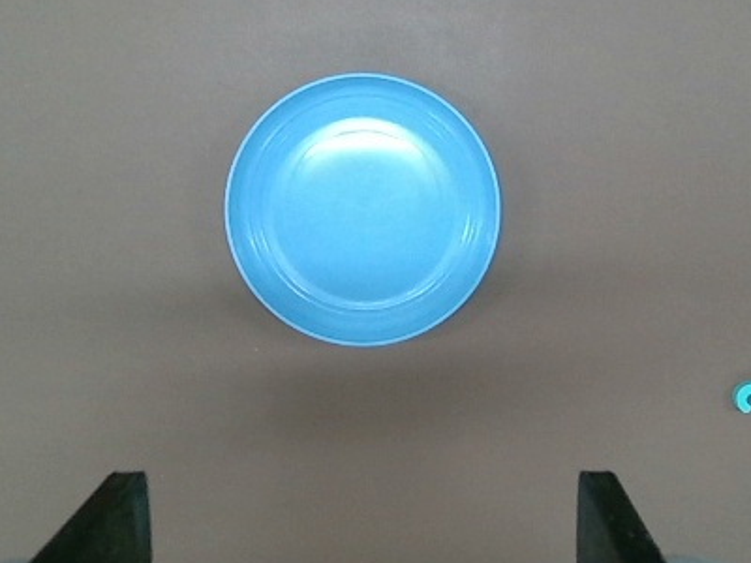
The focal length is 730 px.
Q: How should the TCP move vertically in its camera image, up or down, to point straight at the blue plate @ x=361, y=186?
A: up
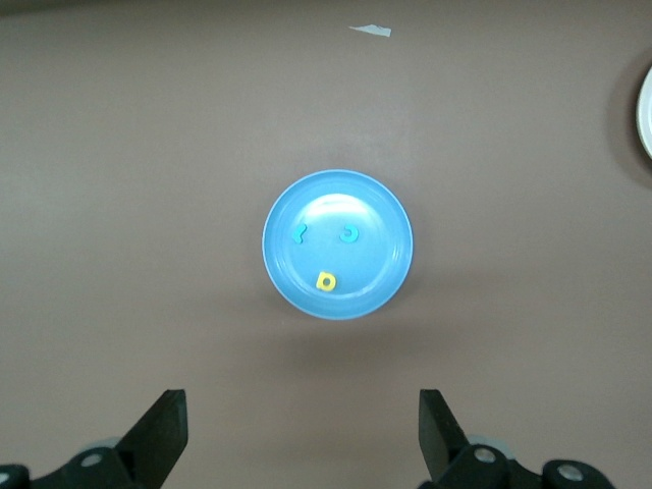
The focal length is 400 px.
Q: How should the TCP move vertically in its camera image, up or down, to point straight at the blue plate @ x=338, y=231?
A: up
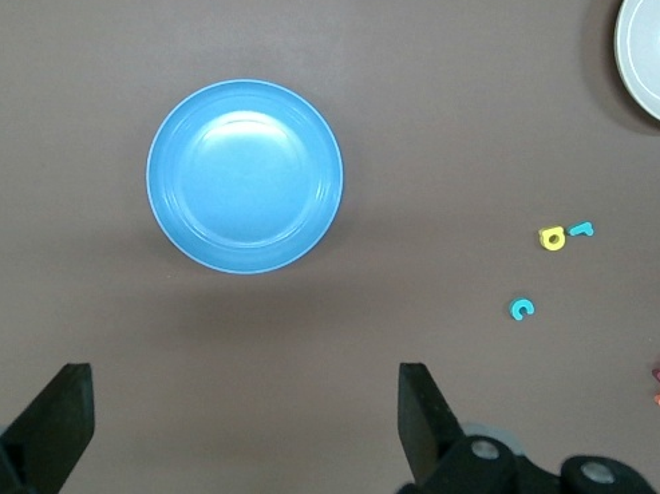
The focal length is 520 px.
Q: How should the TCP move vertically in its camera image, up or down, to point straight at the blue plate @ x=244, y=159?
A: up
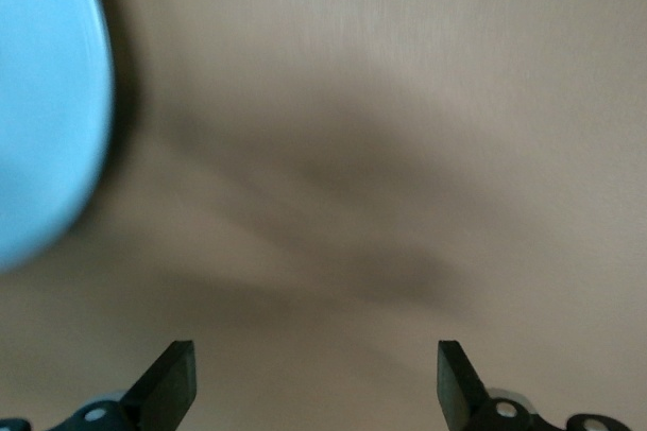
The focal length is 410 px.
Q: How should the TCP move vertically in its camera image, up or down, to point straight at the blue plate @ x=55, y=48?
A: up
